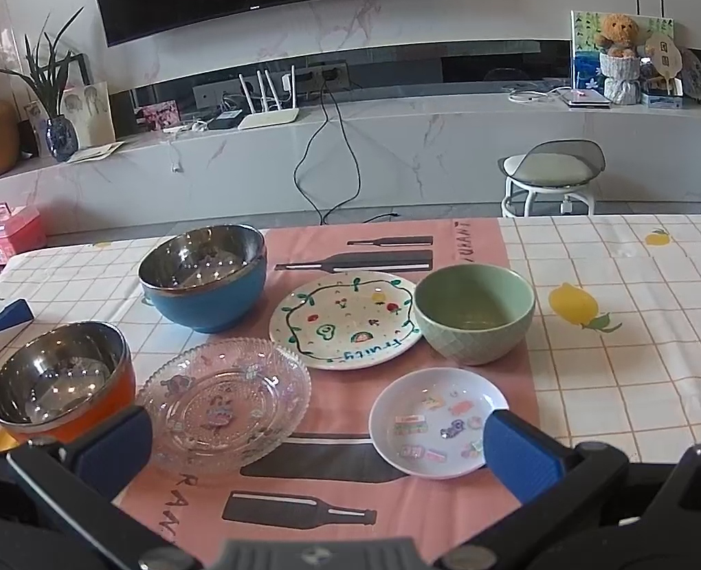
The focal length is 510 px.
[INFO] far object point column 16, row 227 vs point column 539, row 418: point column 16, row 227
[INFO] point column 232, row 157 → point column 16, row 227 length: 938 millimeters
[INFO] measured depth of point column 518, row 111: 1453 millimeters
[INFO] point column 383, row 308 compared to point column 587, row 479, nearer: point column 587, row 479
[INFO] farther target (point column 232, row 157, point column 389, row 289): point column 232, row 157
